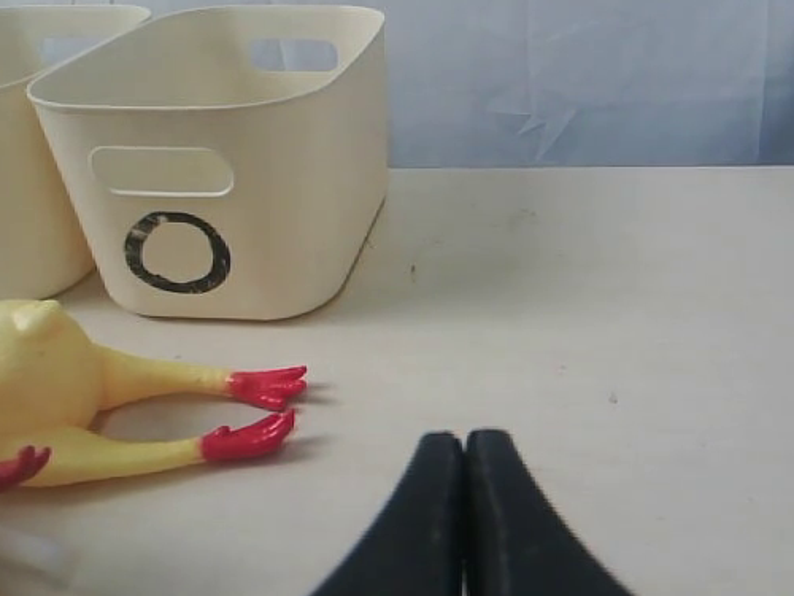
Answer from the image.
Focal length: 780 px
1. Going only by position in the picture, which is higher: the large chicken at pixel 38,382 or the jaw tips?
The large chicken at pixel 38,382 is higher in the picture.
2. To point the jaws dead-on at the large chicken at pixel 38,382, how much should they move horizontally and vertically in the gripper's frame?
The alignment correction needed for the large chicken at pixel 38,382 in the tool frame is 193 millimeters to the left and 100 millimeters down.
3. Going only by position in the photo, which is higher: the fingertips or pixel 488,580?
The fingertips are higher in the photo.
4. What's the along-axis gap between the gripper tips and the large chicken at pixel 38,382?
The forward distance from the fingertips along the gripper's pointing direction to the large chicken at pixel 38,382 is 225 millimeters.
